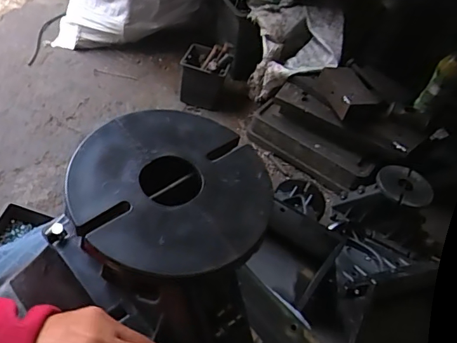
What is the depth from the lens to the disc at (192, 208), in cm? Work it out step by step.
Opposite edges: (64, 192), (272, 192)
Physical size parallel to the image plane ≈ 11.9 cm
Apparent size = 272 − 64 = 208 px
Focal length ≈ 460 px
Depth = focal length × physical size ÷ apparent size = 460 × 11.9 ÷ 208 = 26.3 cm
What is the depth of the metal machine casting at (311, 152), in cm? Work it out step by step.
Opposite edges: (252, 116), (365, 184)
Physical size parallel to the image plane ≈ 35.0 cm
Apparent size = √((365 − 252)² + (184 − 116)²) = 132 px
Depth = focal length × physical size ÷ apparent size = 460 × 35.0 ÷ 132 = 122.0 cm
